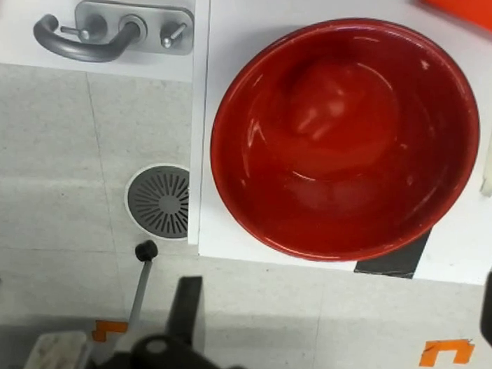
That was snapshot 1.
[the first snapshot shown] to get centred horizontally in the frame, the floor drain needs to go right.
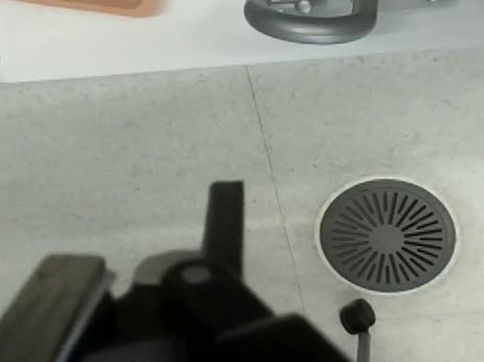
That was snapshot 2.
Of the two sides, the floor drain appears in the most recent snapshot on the right.
